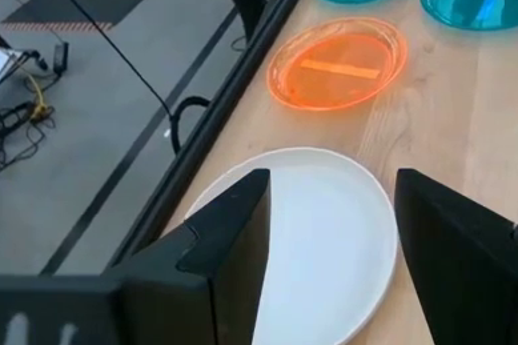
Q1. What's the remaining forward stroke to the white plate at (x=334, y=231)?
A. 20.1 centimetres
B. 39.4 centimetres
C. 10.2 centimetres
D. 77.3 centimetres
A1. A

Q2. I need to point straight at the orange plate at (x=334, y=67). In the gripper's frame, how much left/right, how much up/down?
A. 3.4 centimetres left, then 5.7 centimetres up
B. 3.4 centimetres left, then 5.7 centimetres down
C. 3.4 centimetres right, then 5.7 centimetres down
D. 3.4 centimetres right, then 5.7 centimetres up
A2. C

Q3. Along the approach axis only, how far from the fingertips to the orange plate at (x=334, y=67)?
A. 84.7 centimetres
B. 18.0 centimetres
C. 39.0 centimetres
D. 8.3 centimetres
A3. C

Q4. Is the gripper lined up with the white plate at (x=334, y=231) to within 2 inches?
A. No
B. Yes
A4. A

